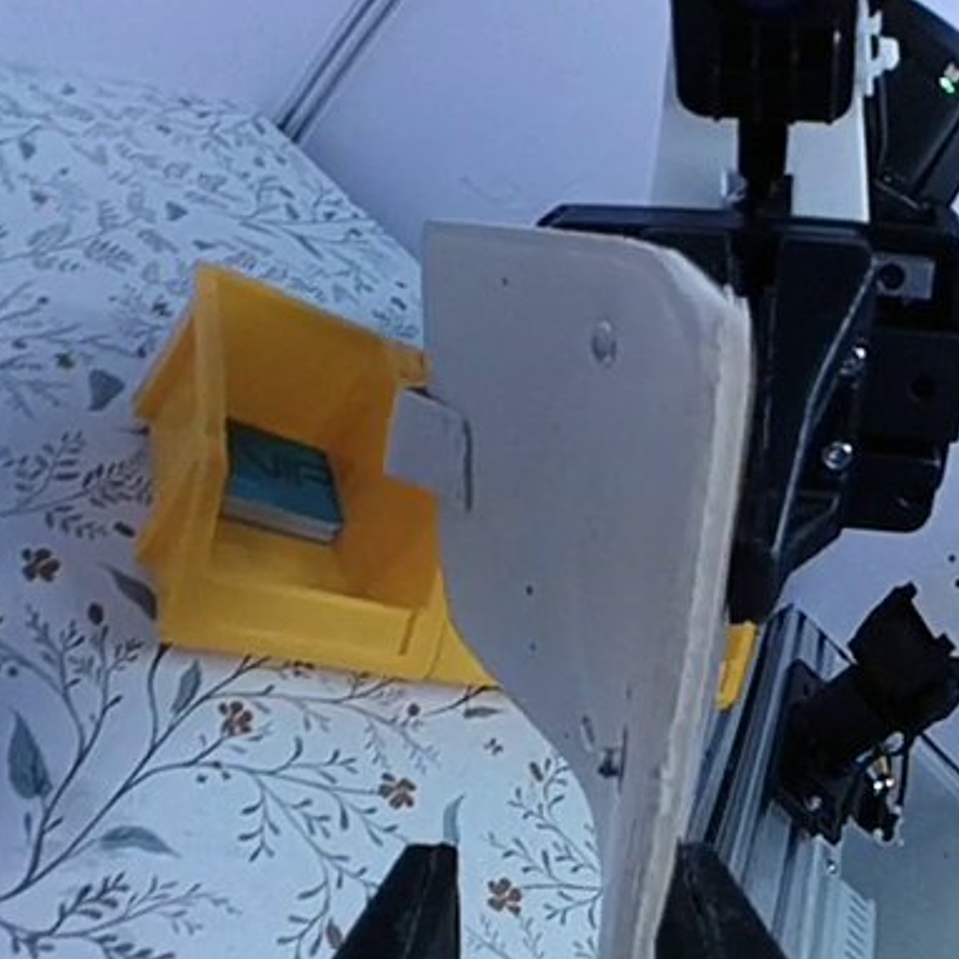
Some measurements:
What's the fingertip-to-target distance if the target is the yellow tray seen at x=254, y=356 in metres?

0.349 m

